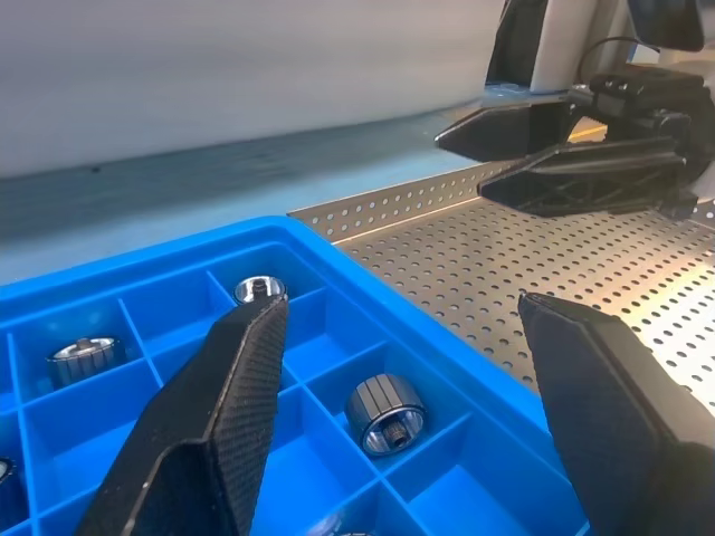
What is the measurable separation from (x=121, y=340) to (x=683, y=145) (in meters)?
0.288

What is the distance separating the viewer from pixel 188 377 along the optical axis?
70 mm

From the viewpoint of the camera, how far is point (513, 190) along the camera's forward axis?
0.556ft

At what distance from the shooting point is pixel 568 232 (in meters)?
0.418

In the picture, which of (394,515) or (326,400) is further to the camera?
(326,400)

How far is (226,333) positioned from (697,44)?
208mm

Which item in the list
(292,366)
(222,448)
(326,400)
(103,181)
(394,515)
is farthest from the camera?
(103,181)

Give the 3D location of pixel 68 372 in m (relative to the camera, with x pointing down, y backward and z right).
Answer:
(0.052, -0.221, -0.147)

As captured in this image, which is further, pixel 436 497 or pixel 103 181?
pixel 103 181

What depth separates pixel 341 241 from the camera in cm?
39.2

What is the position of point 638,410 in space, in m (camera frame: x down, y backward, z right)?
(0.021, -0.065, 0.042)

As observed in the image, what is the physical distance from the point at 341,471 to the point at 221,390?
14.2cm

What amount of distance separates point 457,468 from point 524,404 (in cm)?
4.9

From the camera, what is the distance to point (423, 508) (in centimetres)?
18.4

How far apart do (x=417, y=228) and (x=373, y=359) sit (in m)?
0.213

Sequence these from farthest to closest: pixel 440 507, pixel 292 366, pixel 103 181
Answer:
pixel 103 181
pixel 292 366
pixel 440 507

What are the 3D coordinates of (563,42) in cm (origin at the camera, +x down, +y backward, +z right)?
(-46.5, -88.3, 42.2)

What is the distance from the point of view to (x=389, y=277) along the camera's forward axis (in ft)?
1.135

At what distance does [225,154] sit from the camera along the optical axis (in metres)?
0.547

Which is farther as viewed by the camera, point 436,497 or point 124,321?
point 124,321

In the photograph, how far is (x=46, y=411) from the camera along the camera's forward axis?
0.625 feet

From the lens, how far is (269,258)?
296 mm

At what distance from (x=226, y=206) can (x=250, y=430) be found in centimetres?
38.5
